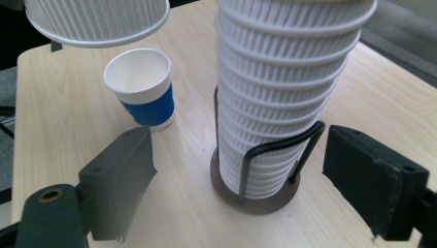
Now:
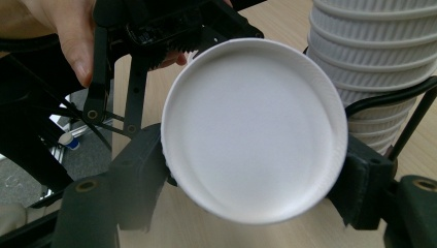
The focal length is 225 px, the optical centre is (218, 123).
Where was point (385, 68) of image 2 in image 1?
[278, 122]
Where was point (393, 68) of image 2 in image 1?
[284, 122]
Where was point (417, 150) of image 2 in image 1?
[316, 162]
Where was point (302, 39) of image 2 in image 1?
hidden
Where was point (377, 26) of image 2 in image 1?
[268, 90]
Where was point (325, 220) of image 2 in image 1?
[240, 235]
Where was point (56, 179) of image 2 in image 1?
out of view
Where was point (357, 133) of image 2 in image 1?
[262, 165]
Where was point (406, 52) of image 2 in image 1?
[293, 111]
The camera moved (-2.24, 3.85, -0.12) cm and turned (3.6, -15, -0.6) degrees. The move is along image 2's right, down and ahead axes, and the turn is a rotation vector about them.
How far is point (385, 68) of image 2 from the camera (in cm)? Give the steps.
Match in image 1: (278, 122)
Lens distortion: small
Without the rotation = (278, 122) rotated by (-3.6, 15, 0.6) degrees = (348, 138)
Parallax in y = 138 - 68 = 70 px
Pixels from centre = 138 - 123 = 15 px
Depth = (focal length * move down - pixels from centre * move ahead) / parallax = (225 * 3.85 - 15 * (-0.12)) / 70 = (866.25 - (-1.8)) / 70 = 868.05 / 70 = 12.4 cm
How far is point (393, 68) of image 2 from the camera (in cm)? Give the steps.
Match in image 1: (284, 122)
Lens distortion: small
Without the rotation = (284, 122) rotated by (-3.6, 15, 0.6) degrees = (355, 138)
Parallax in y = 138 - 68 = 70 px
Pixels from centre = 138 - 123 = 15 px
Depth = (focal length * move down - pixels from centre * move ahead) / parallax = (225 * 3.85 - 15 * (-0.12)) / 70 = (866.25 - (-1.8)) / 70 = 868.05 / 70 = 12.4 cm
